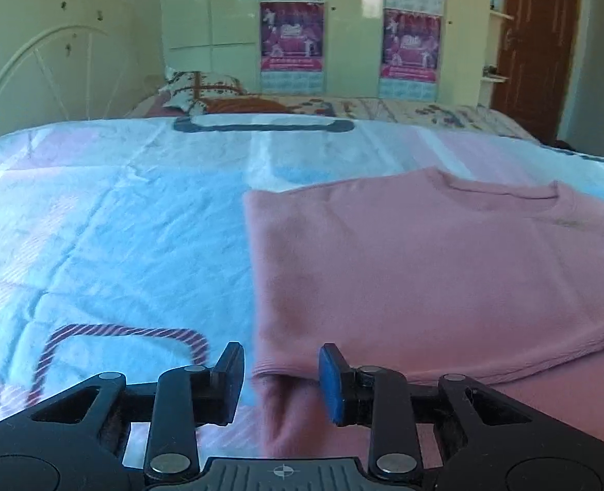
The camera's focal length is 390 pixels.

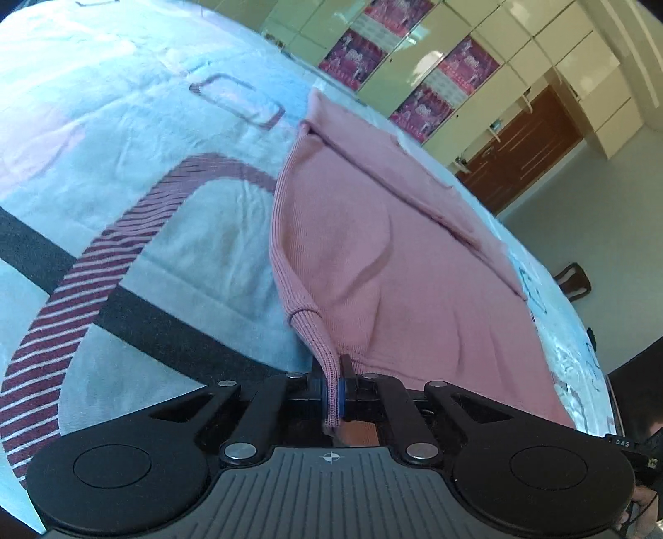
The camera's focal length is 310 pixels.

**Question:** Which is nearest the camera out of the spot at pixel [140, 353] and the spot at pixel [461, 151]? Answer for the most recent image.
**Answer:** the spot at pixel [140, 353]

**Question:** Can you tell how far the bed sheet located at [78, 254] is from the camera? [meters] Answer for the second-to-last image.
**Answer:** 0.269 m

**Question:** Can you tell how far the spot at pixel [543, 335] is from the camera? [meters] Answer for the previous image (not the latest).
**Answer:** 0.218 m

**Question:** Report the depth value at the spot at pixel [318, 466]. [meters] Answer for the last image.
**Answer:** 0.056 m

